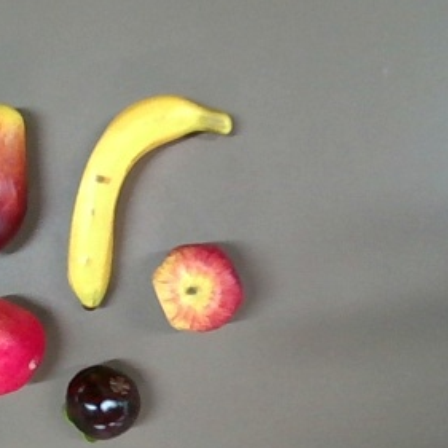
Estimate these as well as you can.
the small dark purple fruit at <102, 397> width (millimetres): 60
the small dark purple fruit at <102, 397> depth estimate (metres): 0.48
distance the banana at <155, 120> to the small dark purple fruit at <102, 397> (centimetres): 22
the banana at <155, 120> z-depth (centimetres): 48
